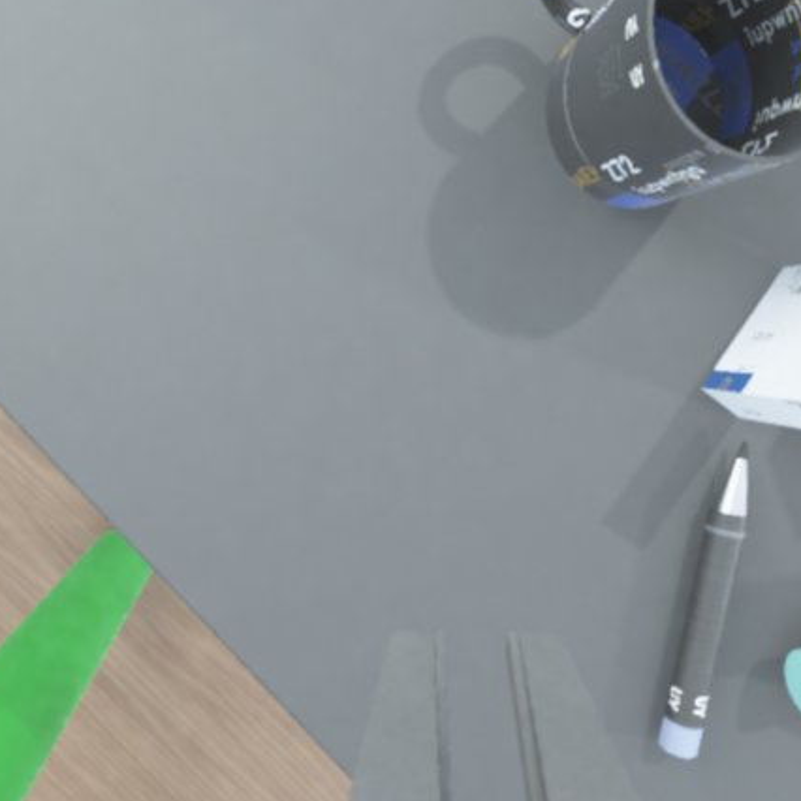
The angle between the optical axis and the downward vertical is 10°.
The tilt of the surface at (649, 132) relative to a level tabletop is 90°.
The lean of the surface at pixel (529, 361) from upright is 90°.
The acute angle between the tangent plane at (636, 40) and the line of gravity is 0°.
